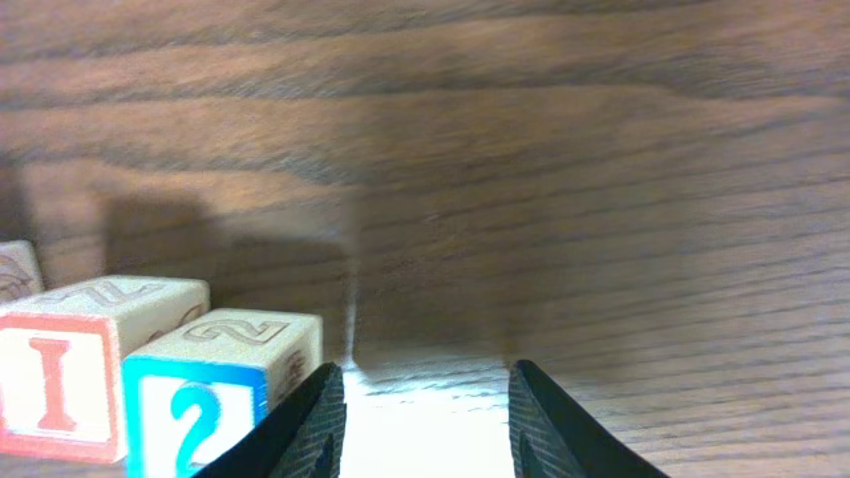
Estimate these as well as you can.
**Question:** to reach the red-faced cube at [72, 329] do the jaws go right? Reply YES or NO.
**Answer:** NO

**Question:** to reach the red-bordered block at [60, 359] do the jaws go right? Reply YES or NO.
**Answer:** NO

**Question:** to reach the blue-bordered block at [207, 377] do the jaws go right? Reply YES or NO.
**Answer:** NO

